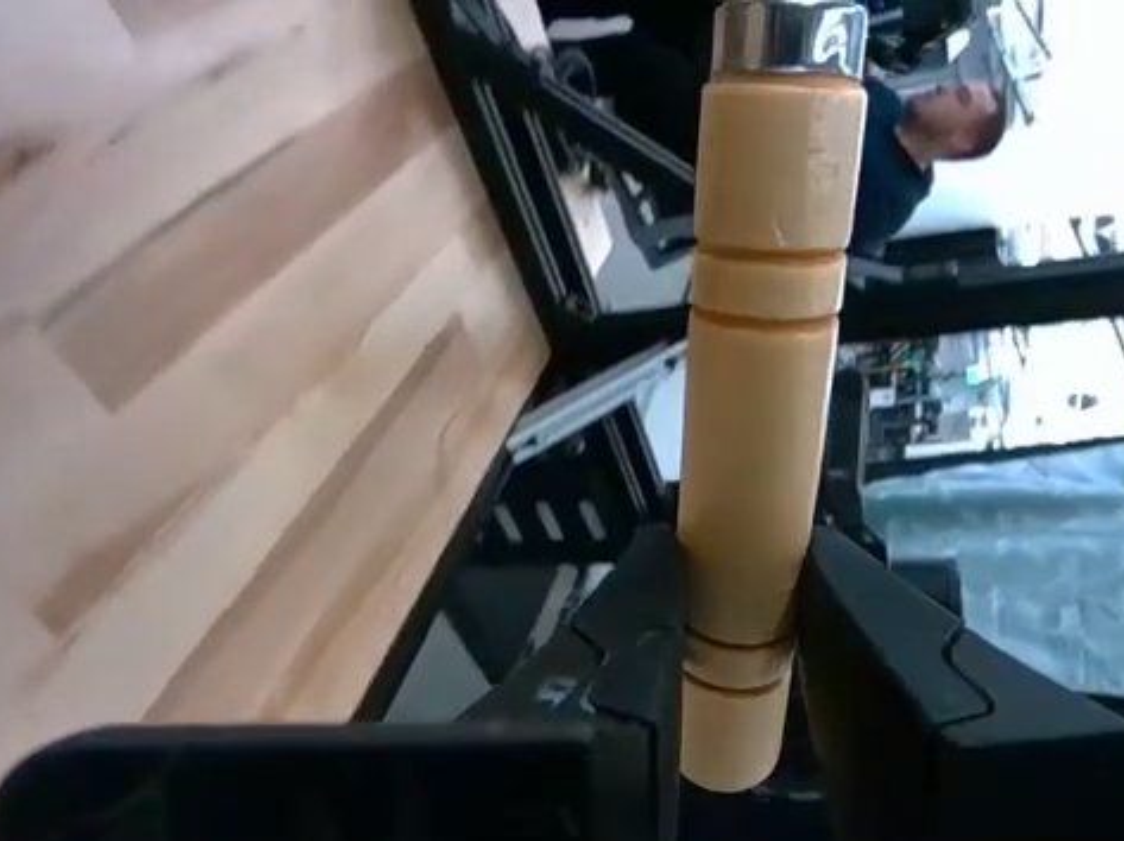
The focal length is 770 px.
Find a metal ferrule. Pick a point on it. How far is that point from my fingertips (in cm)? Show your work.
Where the fingertips would meet: pixel (732, 568), depth ≈ 11.0 cm
Metal ferrule: pixel (780, 36), depth ≈ 7.4 cm
Forward = object depth - fingertip depth = 7.4 - 11.0 = -3.6 cm
Right of the fingertips ≈ 0.1 cm
Down from the fingertips ≈ -5.7 cm
Total distance = sqrt(forward^2 + right^2 + down^2) = sqrt((-3.6)^2 + 0.1^2 + (-5.7)^2) = 6.7 cm
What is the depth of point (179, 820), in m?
0.036
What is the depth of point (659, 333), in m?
0.576
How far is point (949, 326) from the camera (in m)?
0.509
